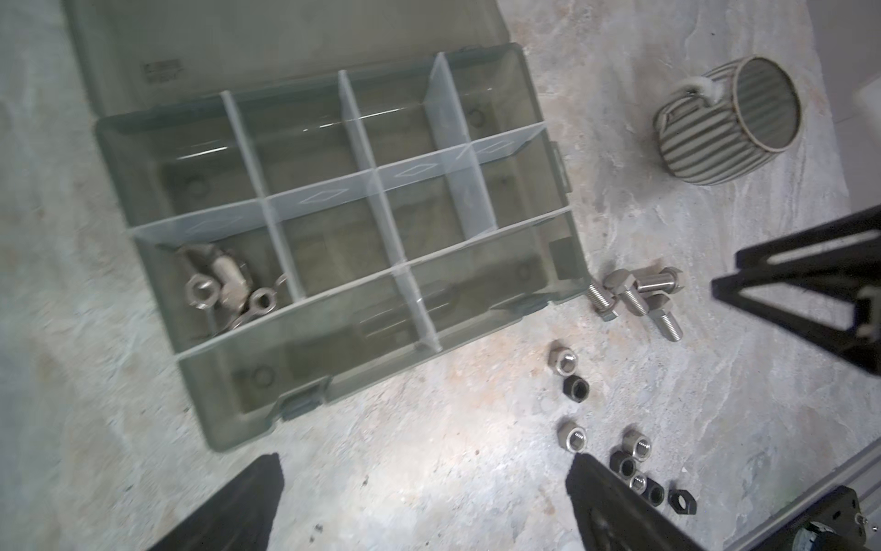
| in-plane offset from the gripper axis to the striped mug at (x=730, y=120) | right 27.1 cm, then up 9.2 cm |
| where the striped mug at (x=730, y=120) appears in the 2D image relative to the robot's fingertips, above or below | above |
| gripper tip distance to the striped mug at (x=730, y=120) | 37.4 cm |
